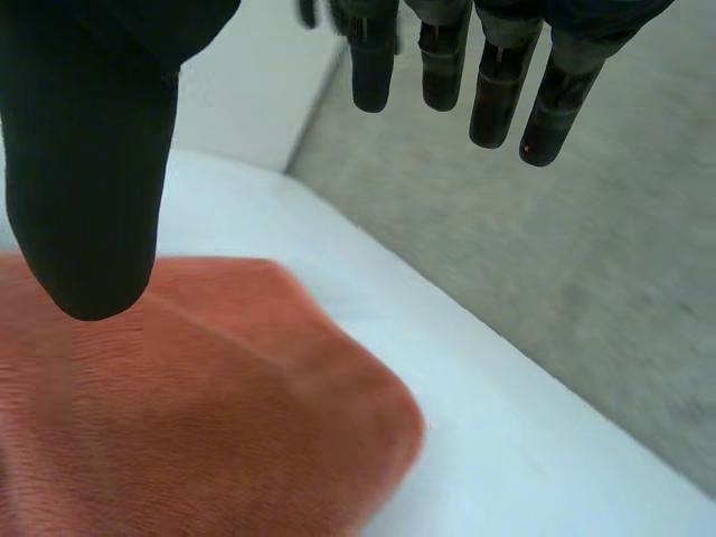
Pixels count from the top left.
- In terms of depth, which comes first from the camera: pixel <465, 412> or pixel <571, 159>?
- Pixel <465, 412>
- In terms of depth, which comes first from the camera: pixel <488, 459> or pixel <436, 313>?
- Pixel <488, 459>
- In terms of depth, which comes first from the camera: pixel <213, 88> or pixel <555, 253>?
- Pixel <555, 253>
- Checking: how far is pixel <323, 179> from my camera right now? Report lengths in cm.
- ~88.1 centimetres
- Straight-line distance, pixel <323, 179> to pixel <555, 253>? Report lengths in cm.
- ~46.0 centimetres
